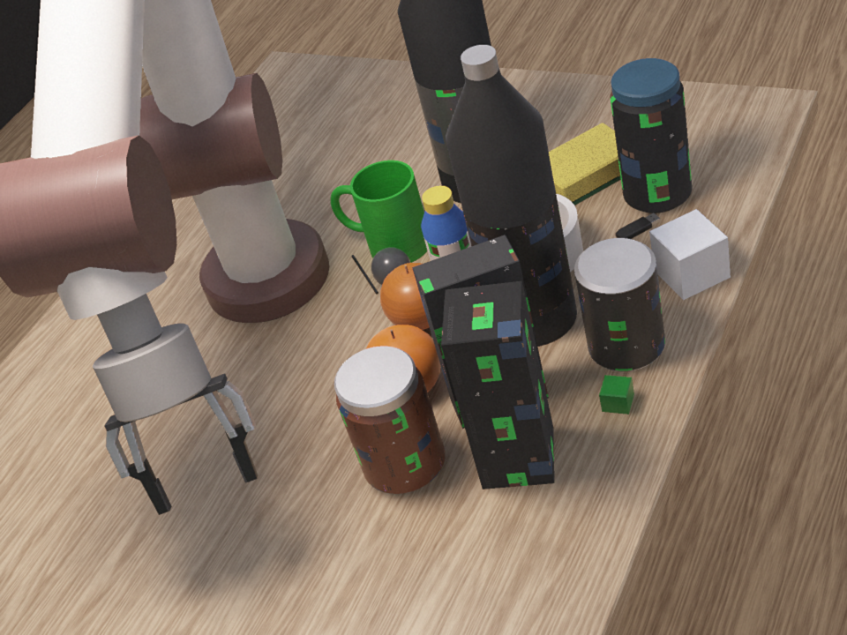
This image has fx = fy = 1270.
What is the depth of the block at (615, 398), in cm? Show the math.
True span ≈ 3.2 cm
Edge pixels: (614, 412), (618, 377)
Span in pixels = √((618 - 614)² + (412 - 377)²) = 35 px
Depth = focal length × true span / span in pixels = 1270 × 3.2 / 35 = 116.1 cm
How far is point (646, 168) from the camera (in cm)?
130.9
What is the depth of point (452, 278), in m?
1.080
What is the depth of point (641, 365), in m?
1.192
